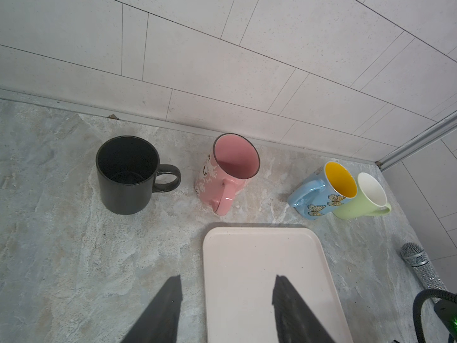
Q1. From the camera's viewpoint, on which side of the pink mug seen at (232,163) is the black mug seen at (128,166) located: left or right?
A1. left

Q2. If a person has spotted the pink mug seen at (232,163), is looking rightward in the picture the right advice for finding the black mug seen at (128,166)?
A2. no

